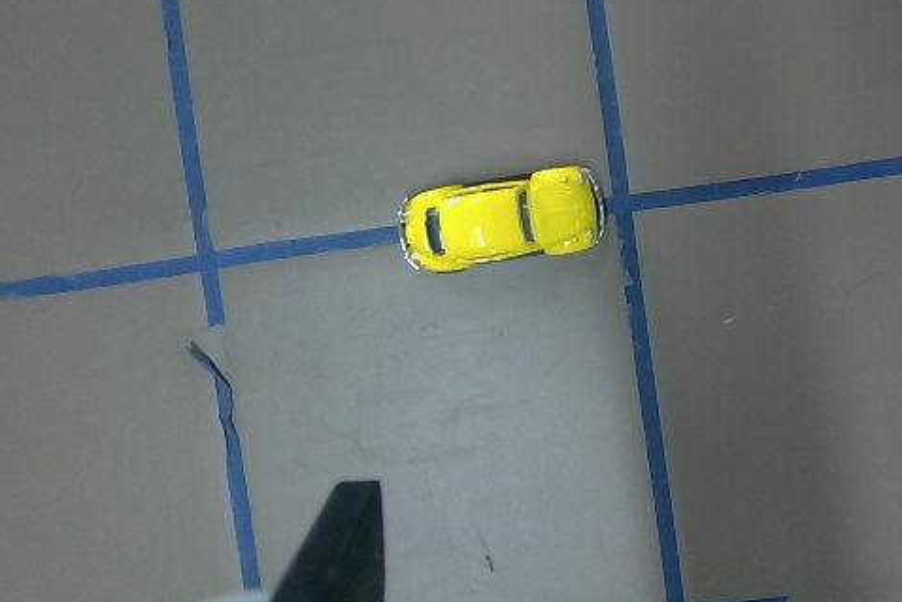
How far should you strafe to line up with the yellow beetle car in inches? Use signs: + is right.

-3.1

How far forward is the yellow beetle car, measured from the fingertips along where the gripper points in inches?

11.9

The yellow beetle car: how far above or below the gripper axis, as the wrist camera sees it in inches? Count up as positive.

0.1

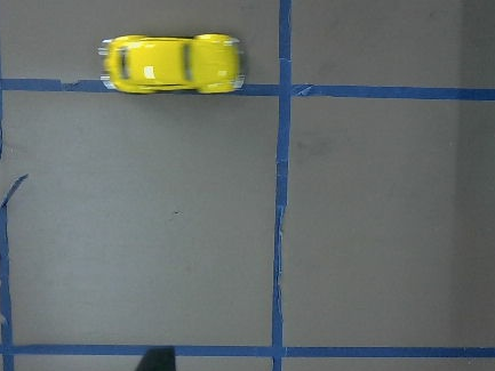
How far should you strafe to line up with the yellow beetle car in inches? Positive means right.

-5.2

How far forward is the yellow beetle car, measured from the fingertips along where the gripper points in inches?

10.9

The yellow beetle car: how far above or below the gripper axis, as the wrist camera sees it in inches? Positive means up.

4.2

